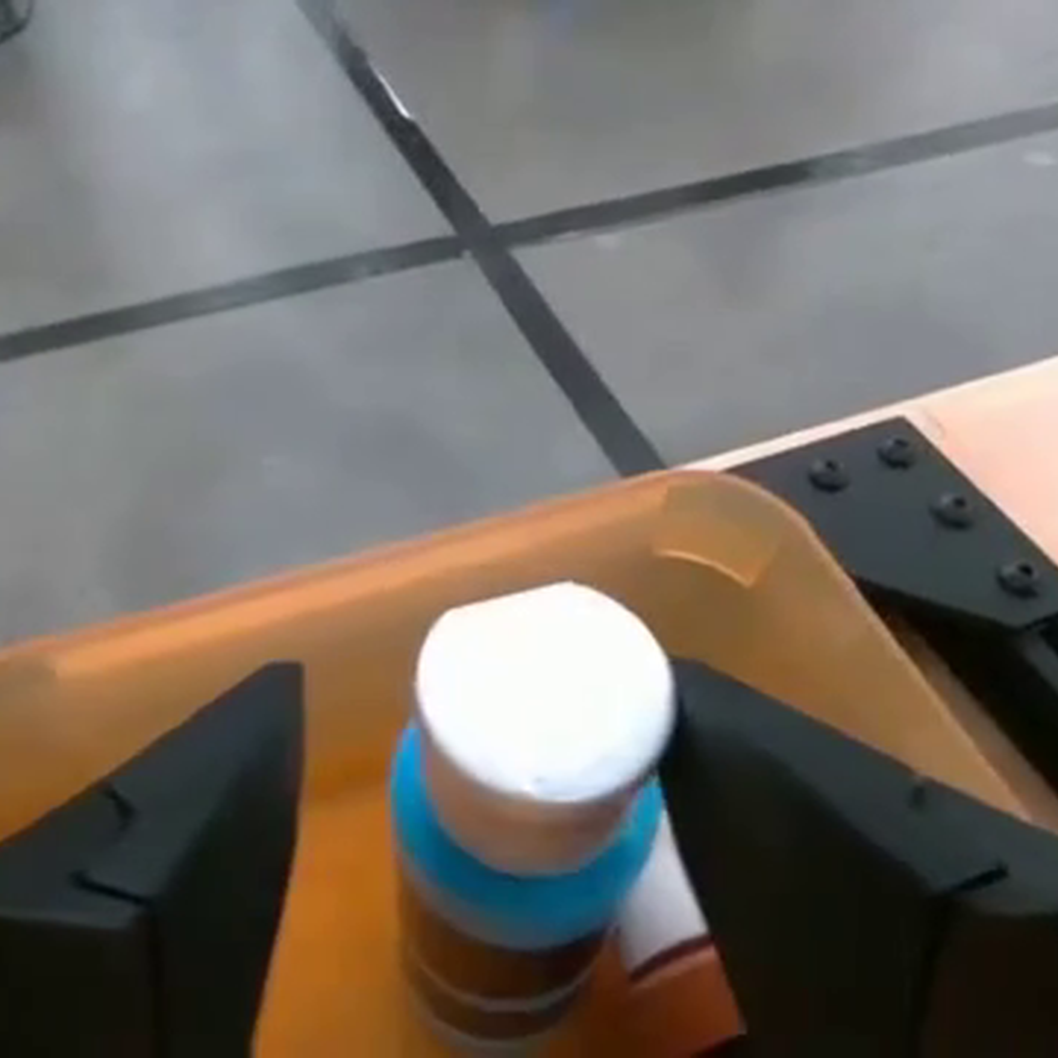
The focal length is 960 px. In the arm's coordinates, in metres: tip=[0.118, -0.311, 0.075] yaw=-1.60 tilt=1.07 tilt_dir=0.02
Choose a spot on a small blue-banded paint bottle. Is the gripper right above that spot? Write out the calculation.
Small blue-banded paint bottle: at (524, 794)
Spot straight below the gripper: (497, 690)
Offset right in the image ≈ 0.002 m
Offset up in the image ≈ -0.014 m
Image right, in the arm's axes = (cos(yaw), sin(yaw)) = (cos(-1.60), sin(-1.60)) = (-0.029, -1.000)
Image up, in the arm's axes = (-sin(yaw), cos(yaw)) = (1.000, -0.029)
Move = offset right * image right + offset up * image up = 0.002 * (-0.029, -1.000) + (-0.014) * (1.000, -0.029) = (-0.014, -0.002) m
New position = tip + move = (0.118, -0.311) + (-0.014, -0.002) = (0.104, -0.313) m
Distance to move = sqrt((-0.014)^2 + (-0.002)^2) = 0.014 m
Lined up (within 0.02 m)? 0.014 < 0.02, so yes
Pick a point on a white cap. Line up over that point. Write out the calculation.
White cap: at (545, 671)
Spot straight below the gripper: (497, 690)
Offset right in the image ≈ 0.006 m
Offset up in the image ≈ 0.000 m
Image right, in the arm's axes = (cos(yaw), sin(yaw)) = (cos(-1.60), sin(-1.60)) = (-0.029, -1.000)
Image up, in the arm's axes = (-sin(yaw), cos(yaw)) = (1.000, -0.029)
Move = offset right * image right + offset up * image up = 0.006 * (-0.029, -1.000) + 0.000 * (1.000, -0.029) = (0.000, -0.006) m
New position = tip + move = (0.118, -0.311) + (0.000, -0.006) = (0.118, -0.317) m
Distance to move = sqrt(0.000^2 + (-0.006)^2) = 0.006 m
Already lined up (within 0.02 m)? 0.006 < 0.02, so yes
